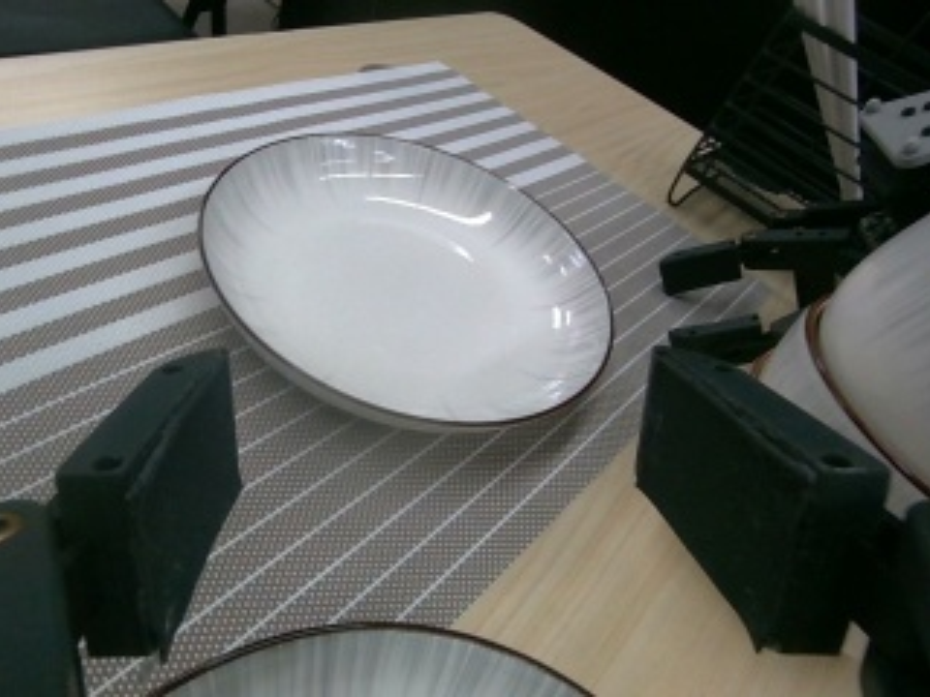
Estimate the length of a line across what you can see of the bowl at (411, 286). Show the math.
Actual span ≈ 17.5 cm
Opposite edges: (202, 217), (608, 352)
Apparent span = √((608 − 202)² + (352 − 217)²) = 428 px
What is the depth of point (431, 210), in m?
0.333
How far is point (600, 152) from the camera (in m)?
0.468
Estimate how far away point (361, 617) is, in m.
0.193
